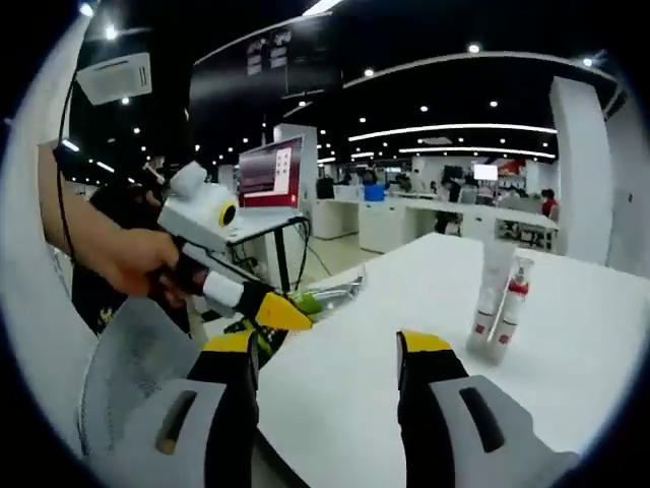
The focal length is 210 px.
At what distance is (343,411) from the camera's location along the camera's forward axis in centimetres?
21.1

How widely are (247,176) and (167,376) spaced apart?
0.709 metres

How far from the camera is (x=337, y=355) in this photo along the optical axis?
32.2cm

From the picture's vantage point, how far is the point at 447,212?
11.680 feet

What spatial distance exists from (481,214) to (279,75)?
7.514ft

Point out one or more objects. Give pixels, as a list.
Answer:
- grey mesh chair (127, 381)
- silver tube (334, 295)

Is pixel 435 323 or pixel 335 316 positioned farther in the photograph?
pixel 335 316

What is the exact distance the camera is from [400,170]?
5.676 m

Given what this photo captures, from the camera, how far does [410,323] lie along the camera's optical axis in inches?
15.20

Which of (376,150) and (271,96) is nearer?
(271,96)

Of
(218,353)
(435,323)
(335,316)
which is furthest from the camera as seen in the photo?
(335,316)

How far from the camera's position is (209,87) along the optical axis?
560mm

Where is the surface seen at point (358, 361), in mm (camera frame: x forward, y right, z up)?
(305, 50, -196)

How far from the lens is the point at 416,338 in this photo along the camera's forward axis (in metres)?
0.090

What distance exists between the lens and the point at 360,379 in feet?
0.873

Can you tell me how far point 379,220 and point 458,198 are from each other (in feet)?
4.893

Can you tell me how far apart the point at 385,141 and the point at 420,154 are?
3.687 feet

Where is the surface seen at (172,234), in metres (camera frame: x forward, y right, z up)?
(0.171, -0.152, 0.005)
